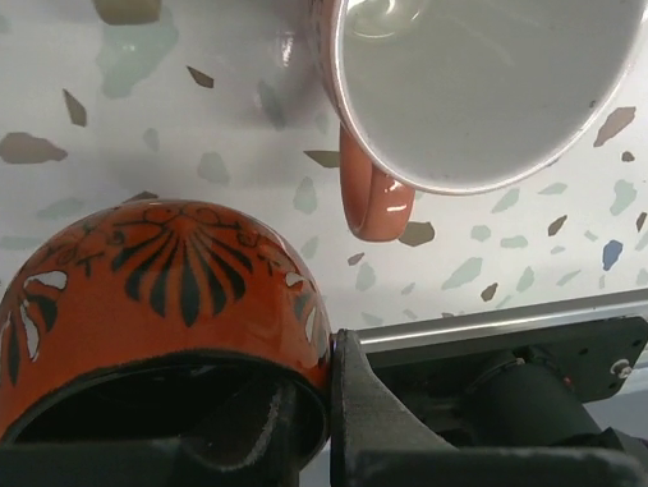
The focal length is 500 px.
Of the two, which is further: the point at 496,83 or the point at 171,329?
the point at 496,83

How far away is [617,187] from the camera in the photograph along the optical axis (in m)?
0.241

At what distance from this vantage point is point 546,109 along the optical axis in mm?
118

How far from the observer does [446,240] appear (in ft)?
0.779

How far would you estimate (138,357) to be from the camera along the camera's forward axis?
0.090m

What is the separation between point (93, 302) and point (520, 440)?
8.66 inches

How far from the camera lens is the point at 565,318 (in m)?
0.289

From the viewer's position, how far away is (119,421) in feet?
0.437

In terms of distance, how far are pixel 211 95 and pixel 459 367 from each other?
197mm

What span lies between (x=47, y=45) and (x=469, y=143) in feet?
0.434

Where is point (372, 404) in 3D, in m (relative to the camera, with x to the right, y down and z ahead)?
(0.009, 0.029, 0.088)

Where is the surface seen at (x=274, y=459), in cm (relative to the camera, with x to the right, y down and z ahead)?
(-0.8, 3.5, 7.9)

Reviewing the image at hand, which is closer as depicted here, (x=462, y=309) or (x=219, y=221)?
(x=219, y=221)

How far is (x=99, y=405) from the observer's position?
0.428ft

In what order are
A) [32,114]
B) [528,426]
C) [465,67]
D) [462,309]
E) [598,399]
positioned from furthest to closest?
1. [598,399]
2. [462,309]
3. [528,426]
4. [32,114]
5. [465,67]

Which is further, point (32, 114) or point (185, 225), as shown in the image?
point (32, 114)

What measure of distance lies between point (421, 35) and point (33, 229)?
0.159m

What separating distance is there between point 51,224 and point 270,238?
0.113 metres

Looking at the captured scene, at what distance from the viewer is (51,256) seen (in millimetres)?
108

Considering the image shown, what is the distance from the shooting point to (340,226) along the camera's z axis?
22.0cm

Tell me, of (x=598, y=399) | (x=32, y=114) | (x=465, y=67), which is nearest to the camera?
(x=465, y=67)

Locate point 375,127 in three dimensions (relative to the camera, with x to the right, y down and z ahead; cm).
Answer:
(1.1, -2.6, 11.1)

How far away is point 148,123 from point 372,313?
0.139m
